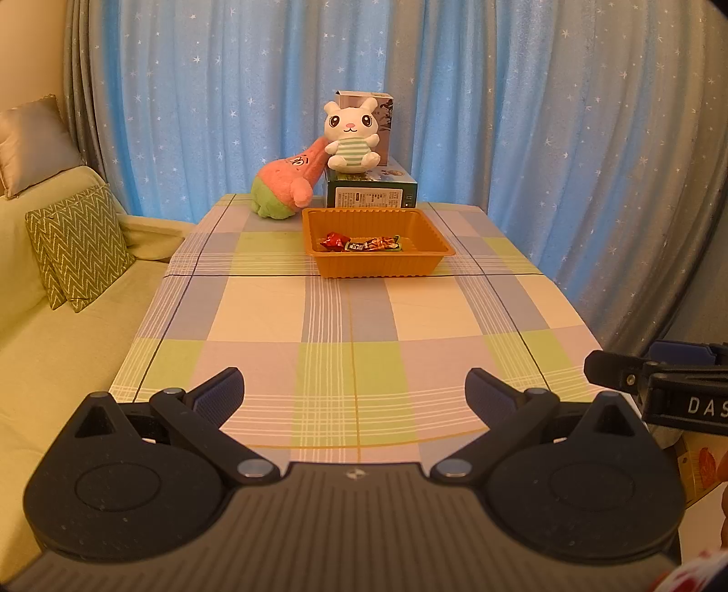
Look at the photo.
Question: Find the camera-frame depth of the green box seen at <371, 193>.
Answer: 73.5 centimeters or so.

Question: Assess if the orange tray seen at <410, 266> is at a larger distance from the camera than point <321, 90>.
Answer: no

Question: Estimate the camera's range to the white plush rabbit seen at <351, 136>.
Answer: Estimated at 69.8 centimeters.

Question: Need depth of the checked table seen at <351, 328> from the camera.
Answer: Its depth is about 52.5 centimeters.

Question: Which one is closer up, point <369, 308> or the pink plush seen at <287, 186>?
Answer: Should be point <369, 308>.

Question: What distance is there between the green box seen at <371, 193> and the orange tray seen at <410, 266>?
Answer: That's roughly 21.5 centimeters.

